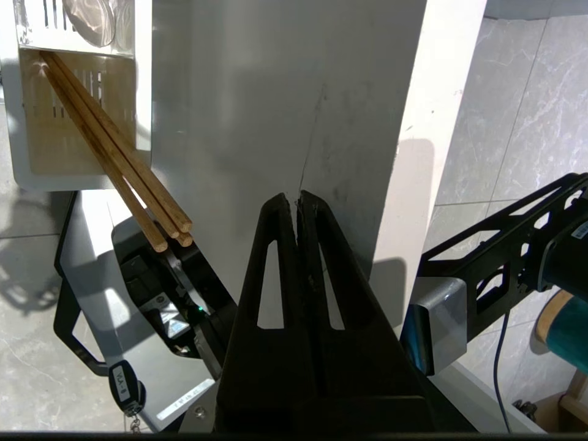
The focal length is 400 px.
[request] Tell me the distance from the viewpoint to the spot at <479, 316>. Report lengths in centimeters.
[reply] Looks like 44.6 centimeters.
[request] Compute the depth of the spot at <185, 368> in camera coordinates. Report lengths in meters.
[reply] It's roughly 0.745 meters from the lens.
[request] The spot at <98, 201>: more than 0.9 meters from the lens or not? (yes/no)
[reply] No.
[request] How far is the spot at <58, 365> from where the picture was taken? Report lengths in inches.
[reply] Maybe 37.0 inches.
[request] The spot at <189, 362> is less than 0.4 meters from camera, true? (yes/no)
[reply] No.
